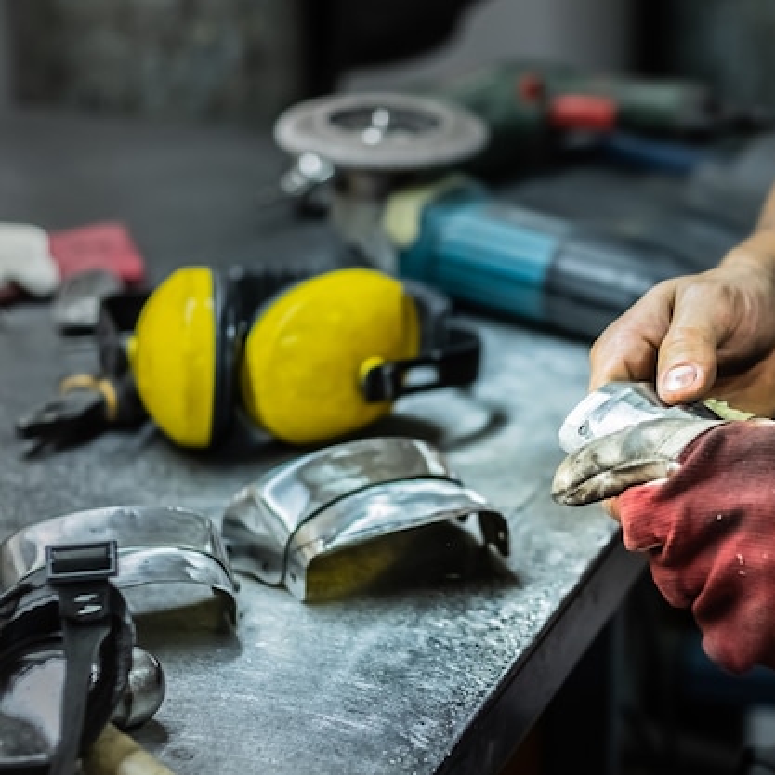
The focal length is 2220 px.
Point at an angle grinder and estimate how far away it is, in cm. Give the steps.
Pixel: (458, 212)
Endpoints: (283, 116), (629, 305)
Apparent size = √((629 - 283)² + (305 - 116)²) = 394 px
Actual size ≈ 24.5 cm
Depth = focal length · actual size / apparent size = 2220 · 24.5 / 394 = 138.0 cm
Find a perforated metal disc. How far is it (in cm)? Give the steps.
Pixel: (381, 131)
Endpoints: (275, 127), (487, 134)
Apparent size = √((487 - 275)² + (134 - 127)²) = 212 px
Actual size ≈ 13.6 cm
Depth = focal length · actual size / apparent size = 2220 · 13.6 / 212 = 142.4 cm
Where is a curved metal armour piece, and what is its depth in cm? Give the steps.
Pixel: (346, 508)
Endpoints: (223, 534), (476, 493)
Apparent size = √((476 - 223)² + (534 - 493)²) = 256 px
Actual size ≈ 11.9 cm
Depth = focal length · actual size / apparent size = 2220 · 11.9 / 256 = 103.2 cm
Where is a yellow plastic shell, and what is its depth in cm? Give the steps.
Pixel: (324, 354)
Endpoints: (259, 424), (394, 279)
Apparent size = √((394 - 259)² + (424 - 279)²) = 198 px
Actual size ≈ 10.2 cm
Depth = focal length · actual size / apparent size = 2220 · 10.2 / 198 = 114.4 cm
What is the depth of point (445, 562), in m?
1.05
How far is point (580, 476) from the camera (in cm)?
93.2
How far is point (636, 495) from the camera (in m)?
0.91
